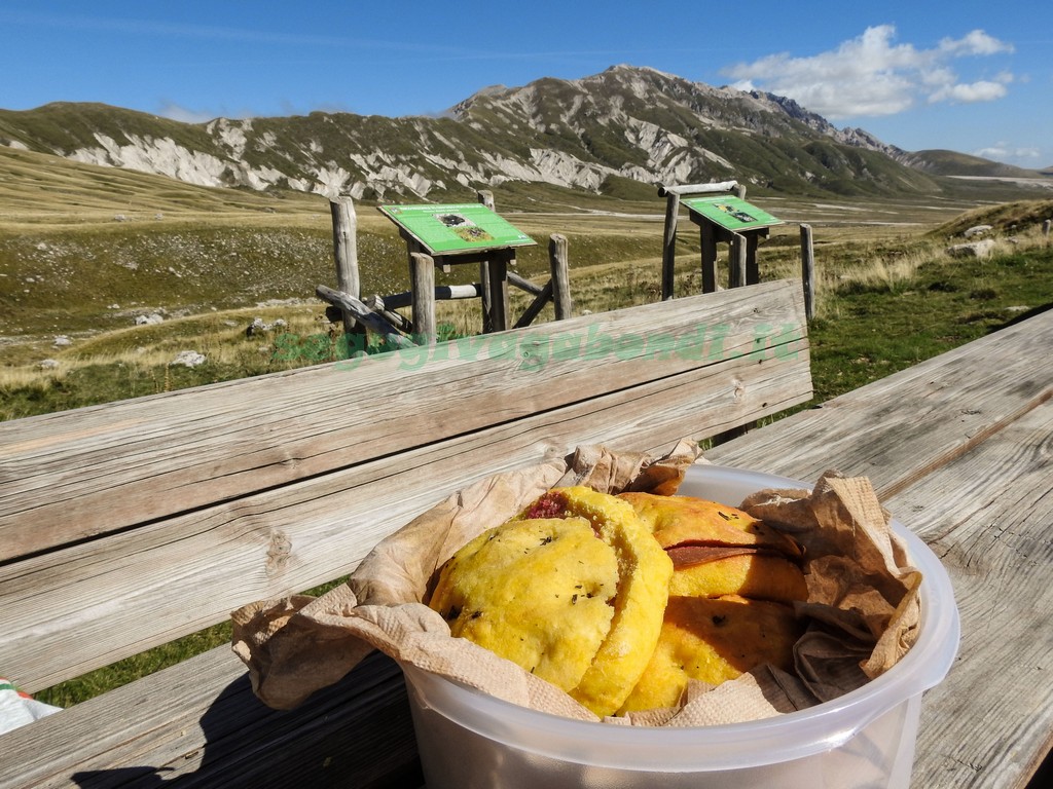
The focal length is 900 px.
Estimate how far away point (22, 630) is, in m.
1.55
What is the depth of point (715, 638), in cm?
120.6
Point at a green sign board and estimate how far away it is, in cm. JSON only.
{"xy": [456, 227], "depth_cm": 496.5}
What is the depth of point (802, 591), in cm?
129.7
